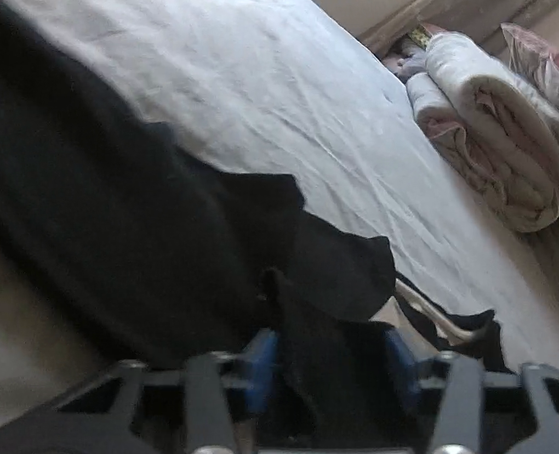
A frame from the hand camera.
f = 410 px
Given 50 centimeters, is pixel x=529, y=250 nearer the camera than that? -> no
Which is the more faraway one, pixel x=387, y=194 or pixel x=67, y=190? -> pixel x=387, y=194
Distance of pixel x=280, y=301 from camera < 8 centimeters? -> no
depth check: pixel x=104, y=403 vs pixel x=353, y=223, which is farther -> pixel x=353, y=223
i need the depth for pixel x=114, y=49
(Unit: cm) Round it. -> 23
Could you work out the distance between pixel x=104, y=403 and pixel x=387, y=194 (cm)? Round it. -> 38
